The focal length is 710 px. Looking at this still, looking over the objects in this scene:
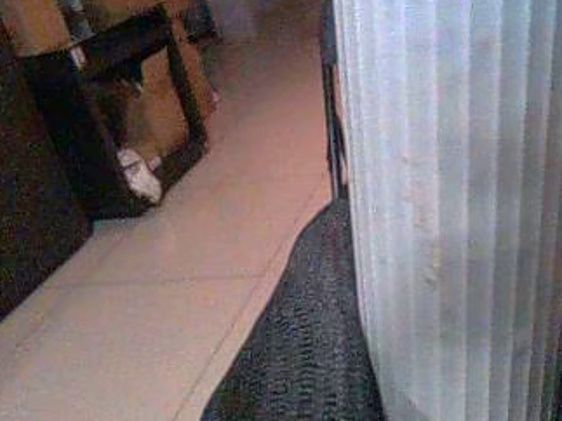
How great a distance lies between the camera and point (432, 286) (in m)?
0.062

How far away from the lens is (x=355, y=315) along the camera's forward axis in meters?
0.075

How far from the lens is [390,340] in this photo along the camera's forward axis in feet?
0.220

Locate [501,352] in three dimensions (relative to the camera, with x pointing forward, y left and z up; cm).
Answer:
(6.2, -2.0, -1.3)

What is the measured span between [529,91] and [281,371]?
0.036 meters

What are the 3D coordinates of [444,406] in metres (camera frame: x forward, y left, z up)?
(0.066, -0.015, -0.019)

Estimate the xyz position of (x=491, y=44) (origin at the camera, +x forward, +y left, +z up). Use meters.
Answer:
(0.053, -0.016, 0.013)

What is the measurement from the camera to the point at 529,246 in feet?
0.190

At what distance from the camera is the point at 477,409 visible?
65 millimetres

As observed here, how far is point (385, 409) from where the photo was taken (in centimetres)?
7.1

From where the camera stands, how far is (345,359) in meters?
0.072

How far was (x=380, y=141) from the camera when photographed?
6.1 centimetres

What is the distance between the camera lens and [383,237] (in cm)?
6.4
